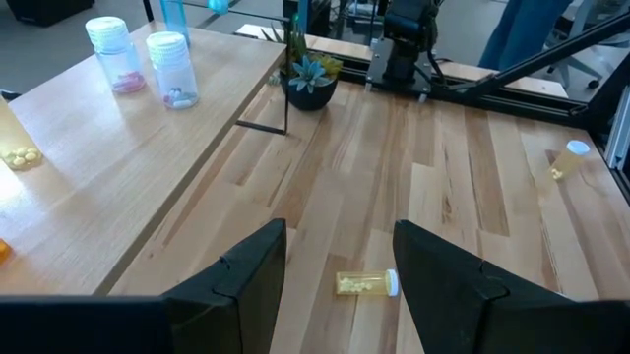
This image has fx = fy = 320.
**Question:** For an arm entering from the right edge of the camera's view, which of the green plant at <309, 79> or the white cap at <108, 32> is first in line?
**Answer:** the green plant

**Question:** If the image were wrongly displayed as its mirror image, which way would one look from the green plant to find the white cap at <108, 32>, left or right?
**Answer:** right

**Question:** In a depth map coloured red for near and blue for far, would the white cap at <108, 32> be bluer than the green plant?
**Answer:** no

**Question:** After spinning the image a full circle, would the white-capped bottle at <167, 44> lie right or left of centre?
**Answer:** left

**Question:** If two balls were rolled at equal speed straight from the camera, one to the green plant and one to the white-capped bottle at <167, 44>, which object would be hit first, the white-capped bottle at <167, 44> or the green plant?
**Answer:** the white-capped bottle

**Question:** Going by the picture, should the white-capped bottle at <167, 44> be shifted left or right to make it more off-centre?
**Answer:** left

